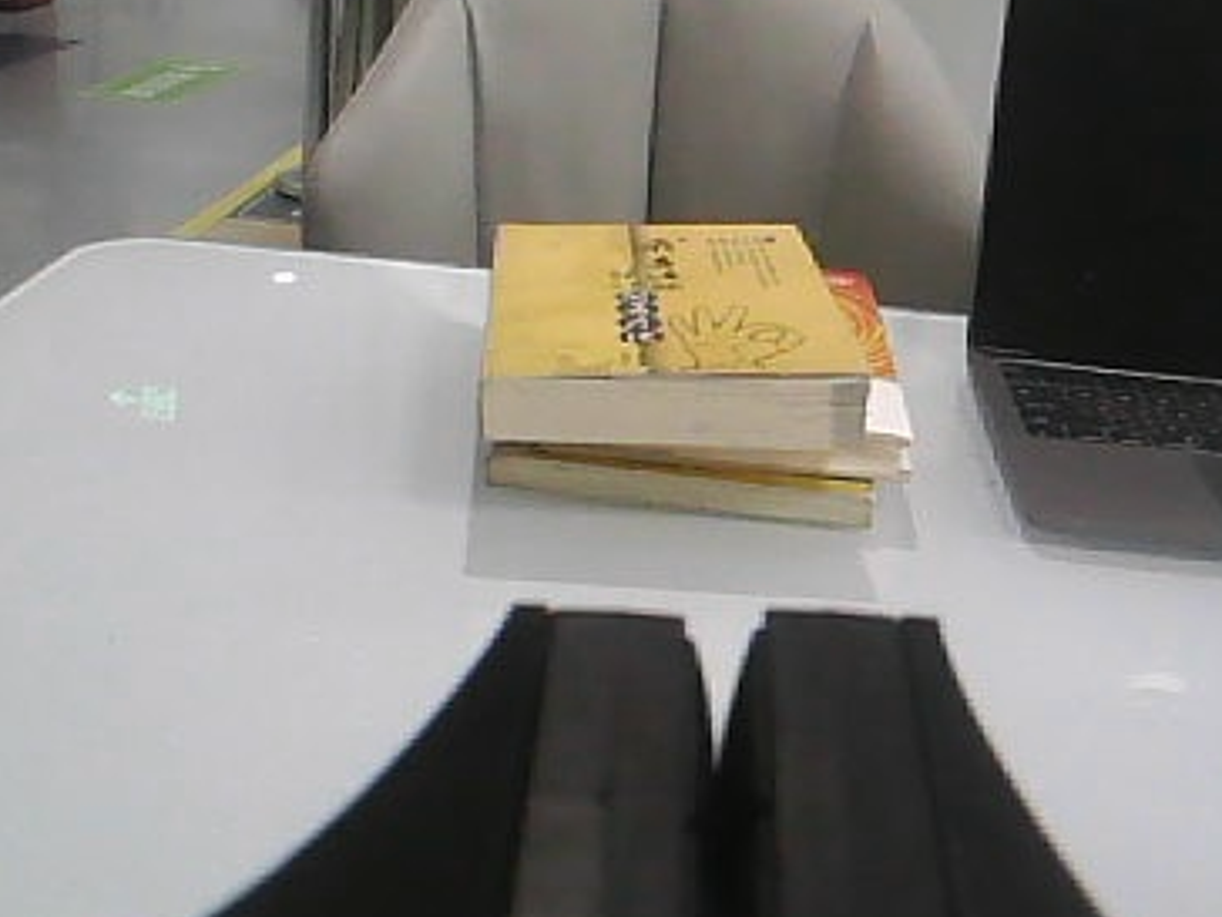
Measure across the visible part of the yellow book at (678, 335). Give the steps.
Real size ≈ 14.1 cm
Endpoints: (489, 332), (855, 338)
Apparent size = √((855 - 489)² + (338 - 332)²) = 366 px
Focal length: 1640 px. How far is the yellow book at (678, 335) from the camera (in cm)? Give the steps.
Distance = focal length · real size / apparent size = 1640 · 14.1 / 366 = 63.2 cm
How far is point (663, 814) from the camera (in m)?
0.091
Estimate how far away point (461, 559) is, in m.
0.585
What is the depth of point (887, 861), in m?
0.085
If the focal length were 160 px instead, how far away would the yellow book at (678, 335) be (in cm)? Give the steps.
Distance = focal length · real size / apparent size = 160 · 14.1 / 366 = 6.2 cm
